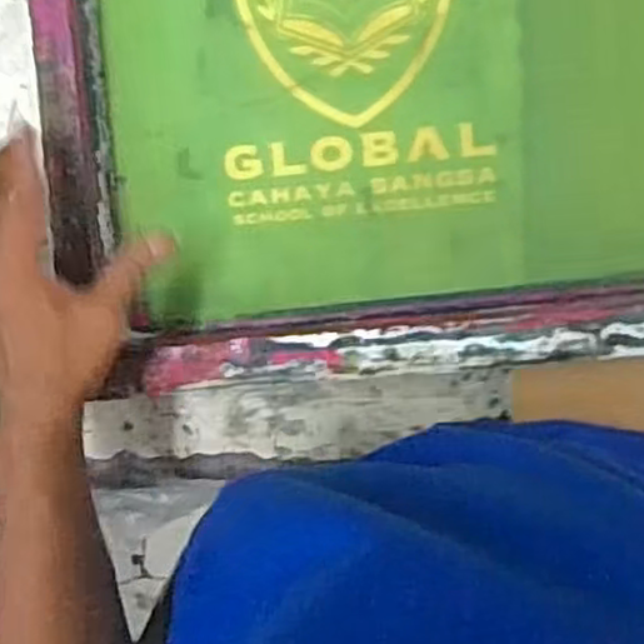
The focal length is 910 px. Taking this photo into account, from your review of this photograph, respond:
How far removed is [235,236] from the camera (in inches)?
22.44

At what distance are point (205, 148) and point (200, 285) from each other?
8.7 centimetres

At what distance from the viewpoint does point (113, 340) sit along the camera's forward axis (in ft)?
1.636

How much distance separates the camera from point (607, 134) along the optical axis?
1.791ft

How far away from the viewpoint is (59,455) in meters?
0.479

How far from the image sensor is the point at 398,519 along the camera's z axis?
328 mm

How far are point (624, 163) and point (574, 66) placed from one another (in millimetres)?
65

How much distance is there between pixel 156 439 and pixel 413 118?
261 millimetres

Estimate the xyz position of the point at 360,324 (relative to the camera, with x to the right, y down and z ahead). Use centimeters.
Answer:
(2.3, 0.0, 53.6)

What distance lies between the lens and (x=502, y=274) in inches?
22.06

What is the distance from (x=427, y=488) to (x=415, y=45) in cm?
30.1

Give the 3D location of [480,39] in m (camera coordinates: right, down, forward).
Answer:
(0.097, -0.172, 0.546)

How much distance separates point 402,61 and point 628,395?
0.805 ft

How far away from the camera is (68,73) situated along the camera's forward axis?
1.755ft

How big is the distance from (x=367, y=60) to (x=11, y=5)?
0.230 metres

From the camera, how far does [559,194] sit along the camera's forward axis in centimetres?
55.3

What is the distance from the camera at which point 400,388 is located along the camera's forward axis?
57.6cm

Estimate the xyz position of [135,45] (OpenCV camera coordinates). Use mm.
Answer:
(-116, -173, 558)
